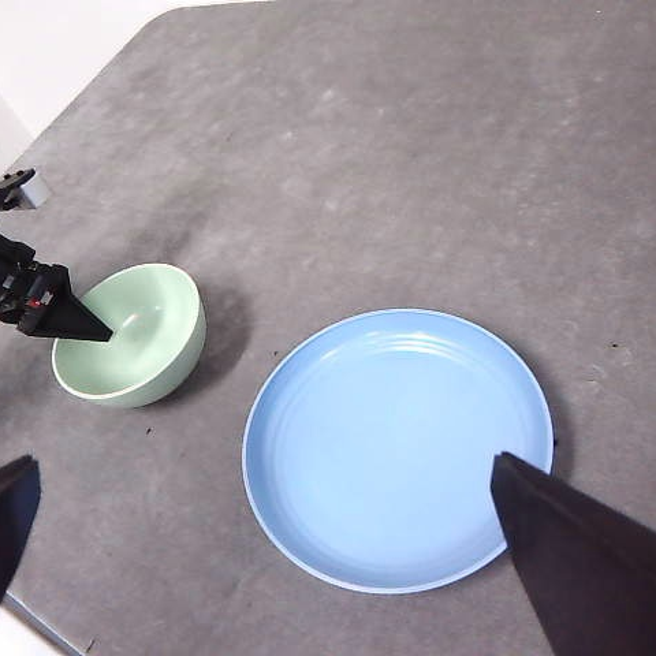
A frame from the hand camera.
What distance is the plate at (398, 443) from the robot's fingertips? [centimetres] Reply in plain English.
The straight-line distance between the gripper tips and the plate at (398, 443) is 31.0 centimetres.

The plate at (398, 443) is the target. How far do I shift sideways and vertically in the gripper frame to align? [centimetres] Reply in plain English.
The alignment correction needed for the plate at (398, 443) in the gripper's own frame is 8.9 centimetres to the right and 15.2 centimetres down.

